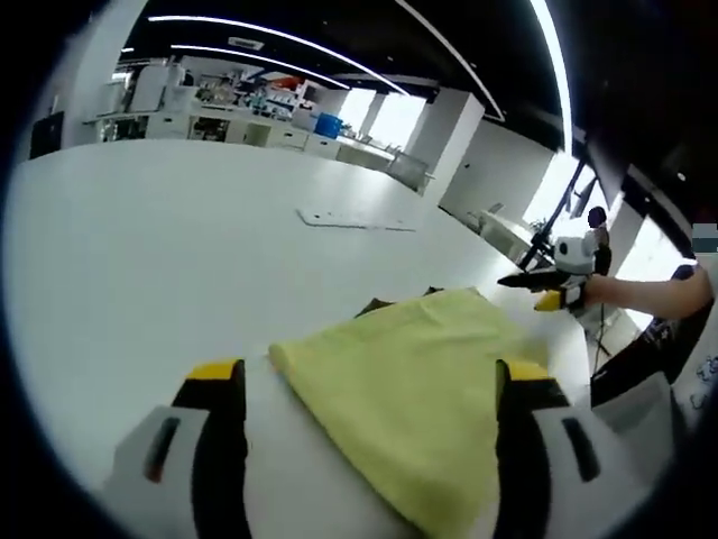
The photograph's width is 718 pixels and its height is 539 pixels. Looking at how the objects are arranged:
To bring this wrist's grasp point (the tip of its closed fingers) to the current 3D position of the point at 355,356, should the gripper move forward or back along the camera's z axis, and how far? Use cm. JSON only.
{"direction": "forward", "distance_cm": 6.4}

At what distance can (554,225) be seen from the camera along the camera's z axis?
816 mm

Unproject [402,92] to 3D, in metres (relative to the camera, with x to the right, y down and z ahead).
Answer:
(0.852, -4.403, 4.946)

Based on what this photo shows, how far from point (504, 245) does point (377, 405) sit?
9.279 ft

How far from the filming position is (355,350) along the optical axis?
194mm

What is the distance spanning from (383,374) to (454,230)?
2.179 ft

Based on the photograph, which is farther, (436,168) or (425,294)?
(436,168)

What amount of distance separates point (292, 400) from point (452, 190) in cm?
553.8

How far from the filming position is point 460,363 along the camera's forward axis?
23.2cm

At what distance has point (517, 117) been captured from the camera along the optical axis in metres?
3.430

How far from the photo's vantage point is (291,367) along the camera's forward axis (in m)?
0.157

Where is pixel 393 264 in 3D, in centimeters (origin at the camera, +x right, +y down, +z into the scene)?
(3.8, 0.3, 37.2)

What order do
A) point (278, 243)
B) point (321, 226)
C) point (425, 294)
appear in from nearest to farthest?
point (278, 243) < point (425, 294) < point (321, 226)

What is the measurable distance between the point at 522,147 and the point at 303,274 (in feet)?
17.992

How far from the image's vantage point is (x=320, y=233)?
36.5 centimetres

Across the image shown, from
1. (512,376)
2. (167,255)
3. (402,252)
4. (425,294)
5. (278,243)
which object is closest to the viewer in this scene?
(512,376)

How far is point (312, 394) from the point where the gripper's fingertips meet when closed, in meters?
0.061

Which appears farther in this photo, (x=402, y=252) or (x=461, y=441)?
(x=402, y=252)

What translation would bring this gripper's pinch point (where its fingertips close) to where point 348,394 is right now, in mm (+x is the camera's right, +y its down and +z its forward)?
(-13, 47, 30)

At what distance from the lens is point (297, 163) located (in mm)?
706

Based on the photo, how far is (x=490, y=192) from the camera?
14.638ft

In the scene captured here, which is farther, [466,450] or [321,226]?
[321,226]

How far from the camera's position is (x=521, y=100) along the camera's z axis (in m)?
2.748

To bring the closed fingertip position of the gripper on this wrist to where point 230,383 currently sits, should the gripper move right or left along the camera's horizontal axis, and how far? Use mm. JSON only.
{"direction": "left", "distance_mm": 55}

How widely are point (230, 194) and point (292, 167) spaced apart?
324 millimetres

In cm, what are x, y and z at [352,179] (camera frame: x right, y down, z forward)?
(-5.8, -28.8, 78.4)

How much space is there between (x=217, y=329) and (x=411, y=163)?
3050 mm
